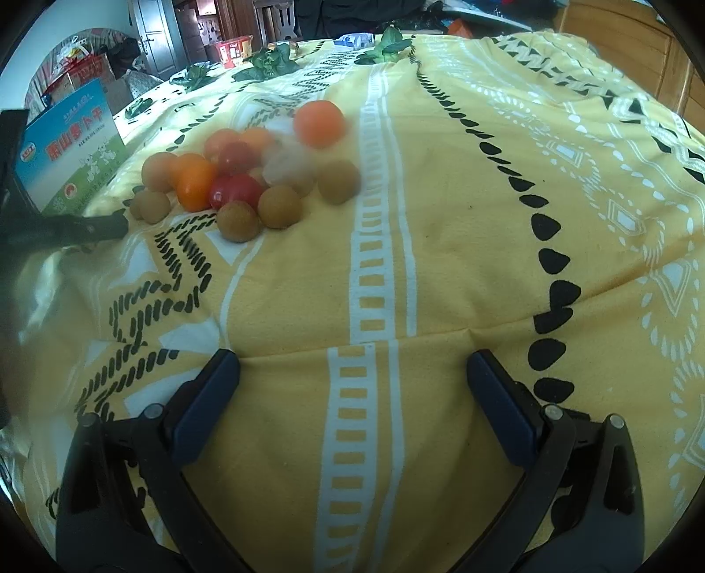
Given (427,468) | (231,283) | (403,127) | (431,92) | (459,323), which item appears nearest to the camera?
(427,468)

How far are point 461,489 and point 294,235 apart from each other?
0.132 meters

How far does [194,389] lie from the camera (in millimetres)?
68

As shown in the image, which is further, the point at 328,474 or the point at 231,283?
the point at 231,283

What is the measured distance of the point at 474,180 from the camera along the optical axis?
130mm

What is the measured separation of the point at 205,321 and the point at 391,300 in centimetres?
7.7

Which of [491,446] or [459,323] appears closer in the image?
[491,446]

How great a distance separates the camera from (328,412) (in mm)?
80

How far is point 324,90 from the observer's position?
276mm

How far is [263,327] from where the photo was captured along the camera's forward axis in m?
0.099

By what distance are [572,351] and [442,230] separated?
7.7 centimetres

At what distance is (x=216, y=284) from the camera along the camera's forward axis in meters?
0.114

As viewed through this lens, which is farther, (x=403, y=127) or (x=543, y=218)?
(x=403, y=127)

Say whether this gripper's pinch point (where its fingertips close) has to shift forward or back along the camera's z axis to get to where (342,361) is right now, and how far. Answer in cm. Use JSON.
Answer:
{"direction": "back", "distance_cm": 4.0}

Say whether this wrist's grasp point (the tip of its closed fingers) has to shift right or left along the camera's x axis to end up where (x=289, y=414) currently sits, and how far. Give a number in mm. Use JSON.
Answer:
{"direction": "left", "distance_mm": 21}

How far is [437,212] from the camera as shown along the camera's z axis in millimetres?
122

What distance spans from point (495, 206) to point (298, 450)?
13.3 cm

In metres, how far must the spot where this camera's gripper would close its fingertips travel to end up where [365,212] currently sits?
0.072

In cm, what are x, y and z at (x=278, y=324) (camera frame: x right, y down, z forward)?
(-2.7, 1.6, 9.9)

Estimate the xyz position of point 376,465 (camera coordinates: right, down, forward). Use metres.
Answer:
(0.008, 0.057, 0.069)

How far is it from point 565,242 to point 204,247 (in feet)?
0.605

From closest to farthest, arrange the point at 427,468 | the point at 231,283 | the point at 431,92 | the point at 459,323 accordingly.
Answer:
the point at 427,468 → the point at 459,323 → the point at 231,283 → the point at 431,92

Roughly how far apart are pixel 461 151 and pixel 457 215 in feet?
0.226

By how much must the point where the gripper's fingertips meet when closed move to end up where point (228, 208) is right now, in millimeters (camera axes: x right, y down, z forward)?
(-67, -76, 3)

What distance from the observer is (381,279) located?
0.347 feet

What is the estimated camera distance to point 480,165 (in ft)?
0.456

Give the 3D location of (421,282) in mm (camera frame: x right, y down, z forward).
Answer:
(28, 1, 102)
